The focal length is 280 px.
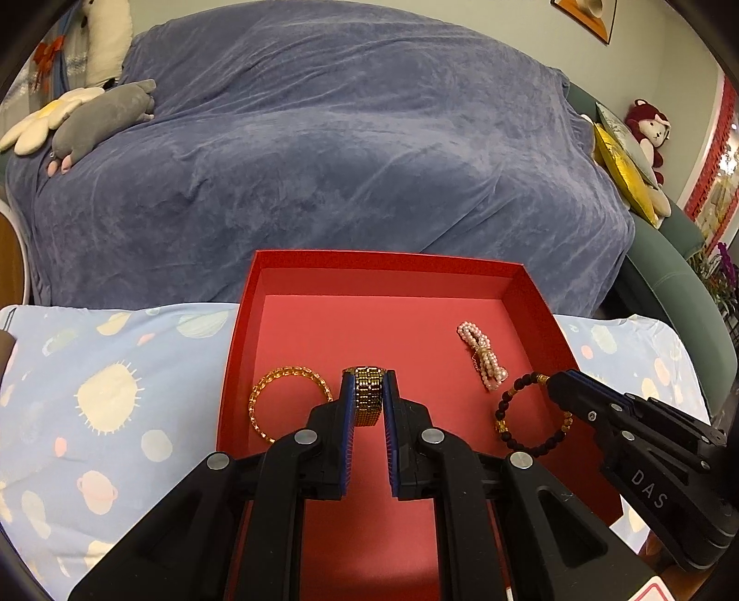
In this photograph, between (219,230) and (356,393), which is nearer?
(356,393)

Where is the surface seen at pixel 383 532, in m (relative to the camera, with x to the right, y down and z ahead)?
(0.007, 0.134, 0.135)

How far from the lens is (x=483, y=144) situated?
2.269ft

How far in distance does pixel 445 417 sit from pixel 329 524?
0.359 ft

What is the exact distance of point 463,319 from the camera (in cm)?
25.3

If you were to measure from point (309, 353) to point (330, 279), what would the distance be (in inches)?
2.52

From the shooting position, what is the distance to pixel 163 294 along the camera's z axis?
2.051 feet

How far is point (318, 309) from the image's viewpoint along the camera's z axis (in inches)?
9.31

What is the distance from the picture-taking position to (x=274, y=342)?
0.687 ft

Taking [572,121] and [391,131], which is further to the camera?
[572,121]

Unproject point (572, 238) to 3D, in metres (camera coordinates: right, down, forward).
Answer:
(0.601, -0.215, 0.682)

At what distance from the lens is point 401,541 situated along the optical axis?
132mm

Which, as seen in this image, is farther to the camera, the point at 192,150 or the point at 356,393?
the point at 192,150

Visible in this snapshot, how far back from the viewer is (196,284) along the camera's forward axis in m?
0.628

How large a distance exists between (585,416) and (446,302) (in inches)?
6.69

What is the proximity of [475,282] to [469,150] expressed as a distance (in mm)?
570

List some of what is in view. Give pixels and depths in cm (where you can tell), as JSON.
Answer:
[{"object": "blue-grey throw", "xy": [351, 148], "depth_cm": 53.1}, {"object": "thin gold bangle", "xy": [289, 397]}, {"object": "red tray", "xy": [388, 261], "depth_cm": 22.7}, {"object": "pink pearl bracelet", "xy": [483, 353]}, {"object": "gold mesh bracelet", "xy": [368, 402]}]

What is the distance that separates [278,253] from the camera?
20.8cm
